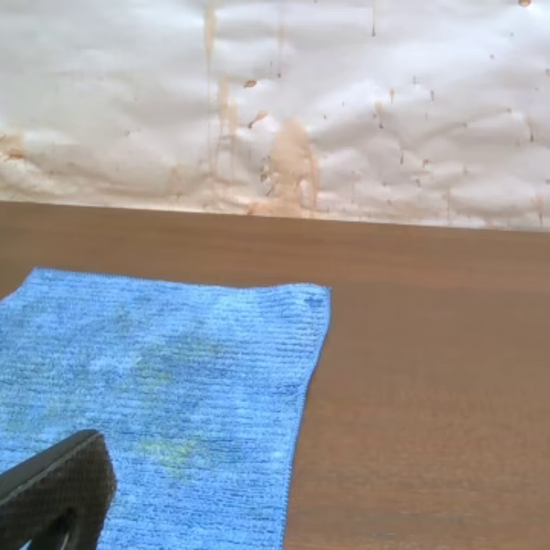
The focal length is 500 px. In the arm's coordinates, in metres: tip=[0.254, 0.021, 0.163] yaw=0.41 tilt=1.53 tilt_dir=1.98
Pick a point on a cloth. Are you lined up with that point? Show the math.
Cloth: at (162, 364)
Spot straight below the gripper: below the image
Offset right in the image ≈ -0.142 m
Offset up in the image ≈ 0.219 m
Image right, in the arm's axes = (cos(yaw), sin(yaw)) = (cos(0.41), sin(0.41)) = (0.917, 0.399)
Image up, in the arm's axes = (-sin(yaw), cos(yaw)) = (-0.399, 0.917)
Move = offset right × image right + offset up × image up = -0.142 × (0.917, 0.399) + 0.219 × (-0.399, 0.917) = (-0.218, 0.144) m
New position = tip + move = (0.254, 0.021) + (-0.218, 0.144) = (0.036, 0.165) m
Distance to move = √((-0.218)² + 0.144²) = 0.261 m
Lined up (within 0.02 m)? 0.261 ≥ 0.02, so no
